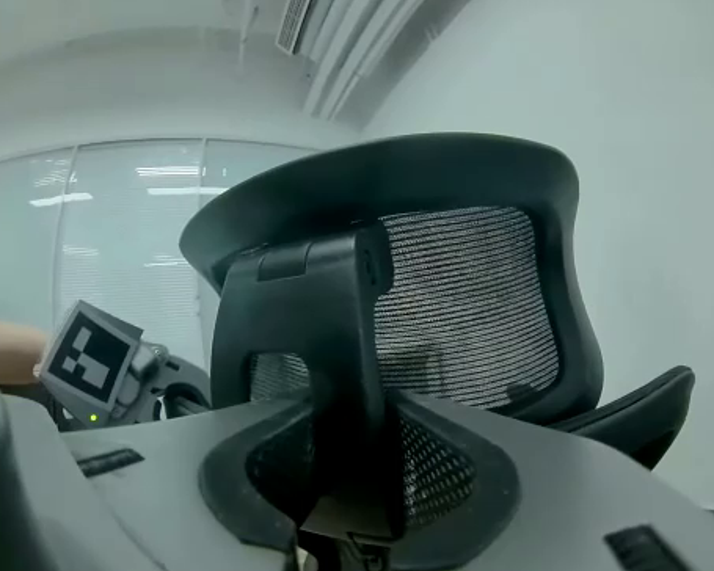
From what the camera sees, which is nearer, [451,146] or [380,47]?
[451,146]

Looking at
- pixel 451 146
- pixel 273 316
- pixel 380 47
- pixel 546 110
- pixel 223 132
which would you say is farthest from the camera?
pixel 223 132

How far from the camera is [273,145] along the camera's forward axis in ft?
5.385

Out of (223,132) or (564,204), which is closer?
(564,204)

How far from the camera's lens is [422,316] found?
4.72 inches

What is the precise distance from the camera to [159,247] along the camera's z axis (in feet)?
4.148

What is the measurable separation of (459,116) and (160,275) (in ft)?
6.532

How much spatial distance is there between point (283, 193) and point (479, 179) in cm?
8.5

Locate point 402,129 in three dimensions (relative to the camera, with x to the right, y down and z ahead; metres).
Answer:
(0.319, -1.107, 1.460)

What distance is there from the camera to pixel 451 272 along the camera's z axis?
11.4 centimetres

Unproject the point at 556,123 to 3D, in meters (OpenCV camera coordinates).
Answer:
(0.772, -0.616, 0.621)

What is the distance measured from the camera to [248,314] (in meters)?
0.099

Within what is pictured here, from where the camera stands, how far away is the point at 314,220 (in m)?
0.104

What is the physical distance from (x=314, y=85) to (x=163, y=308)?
1.938 meters

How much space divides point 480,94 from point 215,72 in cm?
210.1

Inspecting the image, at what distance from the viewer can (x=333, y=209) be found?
99mm

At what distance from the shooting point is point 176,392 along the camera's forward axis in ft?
0.662

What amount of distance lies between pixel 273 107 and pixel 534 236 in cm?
227.2

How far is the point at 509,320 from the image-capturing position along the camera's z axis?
0.386 ft

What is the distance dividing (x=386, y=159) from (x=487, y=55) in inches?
56.93

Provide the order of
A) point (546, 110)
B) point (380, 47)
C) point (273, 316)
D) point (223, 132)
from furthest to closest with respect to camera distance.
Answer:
point (223, 132)
point (380, 47)
point (546, 110)
point (273, 316)

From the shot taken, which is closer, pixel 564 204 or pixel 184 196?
pixel 564 204

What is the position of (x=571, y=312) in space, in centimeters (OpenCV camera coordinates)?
(13.3, 2.0, 11.6)
